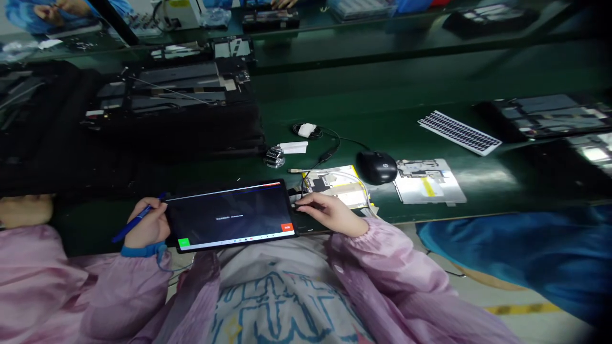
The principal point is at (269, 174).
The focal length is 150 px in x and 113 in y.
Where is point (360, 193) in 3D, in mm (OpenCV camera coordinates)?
(206, 58, 348)

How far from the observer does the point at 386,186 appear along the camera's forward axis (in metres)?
0.35

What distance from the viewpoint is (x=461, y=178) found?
0.35m

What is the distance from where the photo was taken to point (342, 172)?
0.37m

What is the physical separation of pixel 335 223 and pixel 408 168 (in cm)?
27.1

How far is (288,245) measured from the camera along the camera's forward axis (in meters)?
0.37

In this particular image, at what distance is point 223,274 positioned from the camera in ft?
0.97

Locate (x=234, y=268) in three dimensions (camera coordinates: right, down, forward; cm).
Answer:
(-6.8, 24.8, 30.8)

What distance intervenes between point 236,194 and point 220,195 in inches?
1.19

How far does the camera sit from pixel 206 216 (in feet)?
0.98

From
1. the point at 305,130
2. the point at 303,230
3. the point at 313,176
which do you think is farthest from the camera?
the point at 305,130

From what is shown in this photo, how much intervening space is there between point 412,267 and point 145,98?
21.93 inches

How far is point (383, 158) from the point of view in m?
0.35

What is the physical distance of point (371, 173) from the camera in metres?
0.35

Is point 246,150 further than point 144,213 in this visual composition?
Yes

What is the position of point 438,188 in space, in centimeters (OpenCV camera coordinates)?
(38.3, 4.3, 34.7)

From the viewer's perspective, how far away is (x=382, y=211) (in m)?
0.33

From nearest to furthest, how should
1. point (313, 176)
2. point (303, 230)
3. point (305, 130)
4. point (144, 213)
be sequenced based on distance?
1. point (144, 213)
2. point (303, 230)
3. point (313, 176)
4. point (305, 130)

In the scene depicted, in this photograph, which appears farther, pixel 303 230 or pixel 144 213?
pixel 303 230

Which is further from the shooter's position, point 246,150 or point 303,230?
point 246,150

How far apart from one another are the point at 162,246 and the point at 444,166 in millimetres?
650

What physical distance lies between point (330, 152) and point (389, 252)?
0.28m

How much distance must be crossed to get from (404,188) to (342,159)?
0.16 meters
